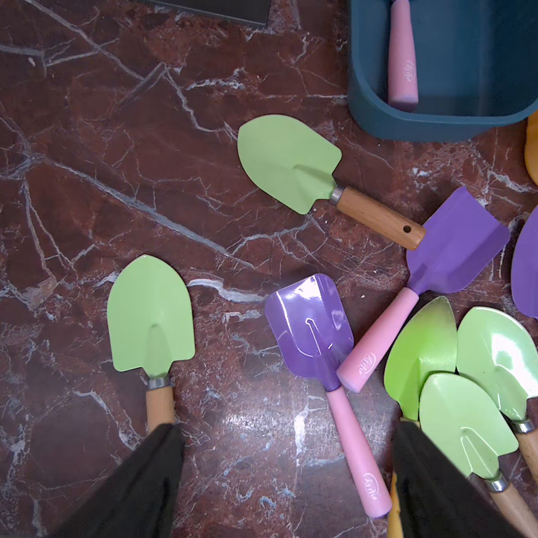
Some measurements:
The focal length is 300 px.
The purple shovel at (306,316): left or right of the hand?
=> Right.
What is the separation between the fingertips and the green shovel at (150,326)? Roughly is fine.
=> About 223 millimetres.
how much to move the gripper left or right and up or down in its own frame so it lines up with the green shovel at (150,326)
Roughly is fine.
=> Left: 125 millimetres; down: 84 millimetres.
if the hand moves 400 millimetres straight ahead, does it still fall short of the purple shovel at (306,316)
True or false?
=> False.
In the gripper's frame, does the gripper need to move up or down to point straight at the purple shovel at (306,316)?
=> Down.
